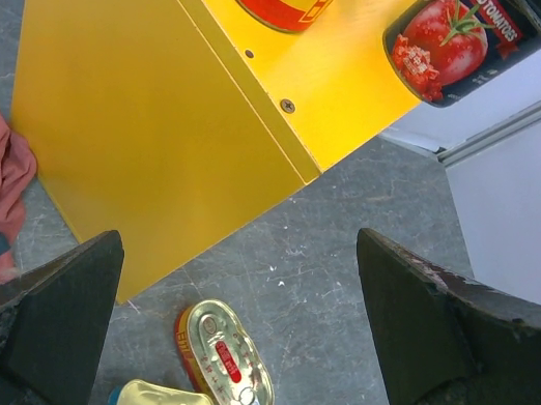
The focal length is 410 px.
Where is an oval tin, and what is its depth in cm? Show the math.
Pixel: (222, 362)
Opposite edges: (193, 382), (256, 351)
Apparent size = √((256 − 193)² + (382 − 351)²) = 70 px
Physical size ≈ 7.8 cm
Distance = focal length × physical size / apparent size = 410 × 7.8 / 70 = 45.7 cm
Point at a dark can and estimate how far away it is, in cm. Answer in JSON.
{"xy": [463, 33], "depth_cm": 23.4}
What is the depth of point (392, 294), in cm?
11.3
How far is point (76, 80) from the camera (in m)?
0.309
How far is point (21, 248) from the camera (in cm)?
42.6
